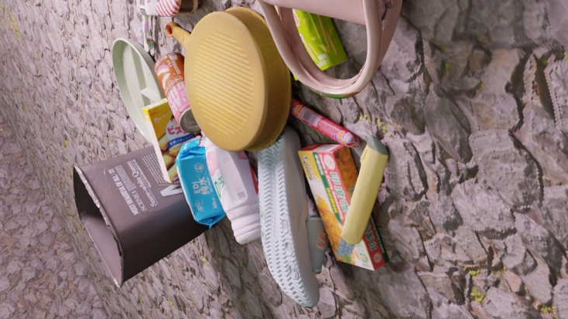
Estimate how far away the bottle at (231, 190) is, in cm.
110.6
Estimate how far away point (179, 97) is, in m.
1.103
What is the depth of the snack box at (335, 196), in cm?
88.0
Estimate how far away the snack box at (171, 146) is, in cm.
122.9
